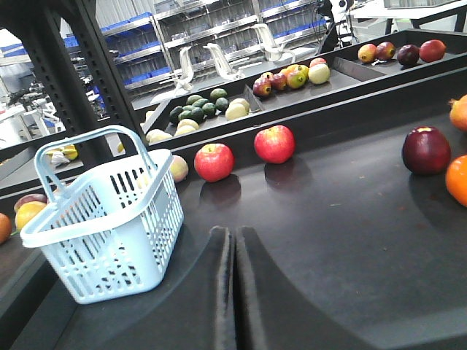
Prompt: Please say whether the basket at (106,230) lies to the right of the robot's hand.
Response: no

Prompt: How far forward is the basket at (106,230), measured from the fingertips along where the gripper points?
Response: 33.2 cm

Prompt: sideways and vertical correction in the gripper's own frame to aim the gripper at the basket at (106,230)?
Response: left: 16.7 cm, then down: 19.0 cm

